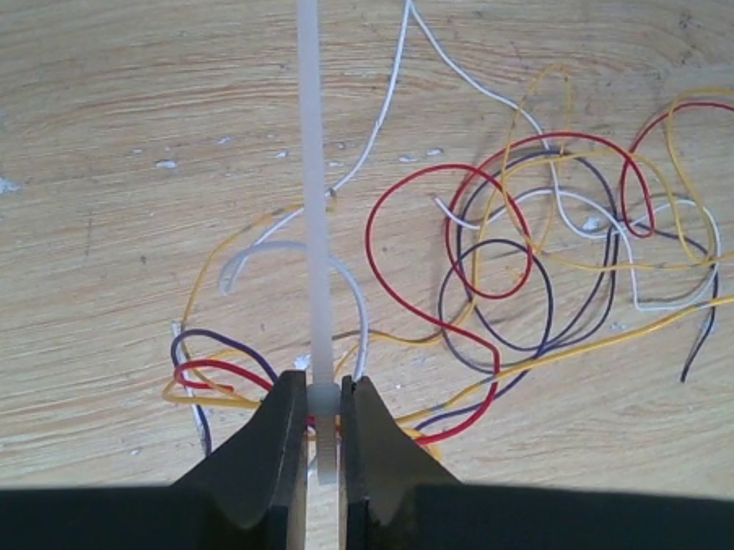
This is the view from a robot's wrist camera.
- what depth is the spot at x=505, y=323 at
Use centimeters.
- The spot at x=505, y=323 sits about 35 centimeters away.
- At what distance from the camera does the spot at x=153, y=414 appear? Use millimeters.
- The camera is 282 millimeters from the spot at x=153, y=414.
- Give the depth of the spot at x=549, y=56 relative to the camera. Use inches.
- It's roughly 14 inches from the lens.
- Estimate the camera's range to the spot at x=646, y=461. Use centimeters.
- The camera is 40 centimeters from the spot at x=646, y=461.
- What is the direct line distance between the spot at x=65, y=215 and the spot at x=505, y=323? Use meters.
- Just about 0.23 meters.
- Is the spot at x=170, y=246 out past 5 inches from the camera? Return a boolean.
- true
